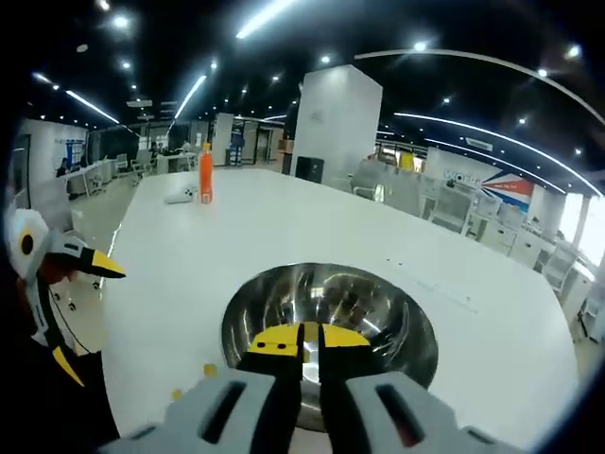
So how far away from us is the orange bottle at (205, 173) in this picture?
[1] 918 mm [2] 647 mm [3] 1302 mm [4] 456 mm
2
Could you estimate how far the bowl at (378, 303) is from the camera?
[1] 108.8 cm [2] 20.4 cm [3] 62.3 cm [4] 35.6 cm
2
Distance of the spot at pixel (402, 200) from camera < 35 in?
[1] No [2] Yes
1
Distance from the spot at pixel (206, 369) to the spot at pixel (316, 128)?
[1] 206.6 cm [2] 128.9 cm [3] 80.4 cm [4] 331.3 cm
4
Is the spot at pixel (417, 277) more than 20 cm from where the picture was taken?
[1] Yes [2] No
1
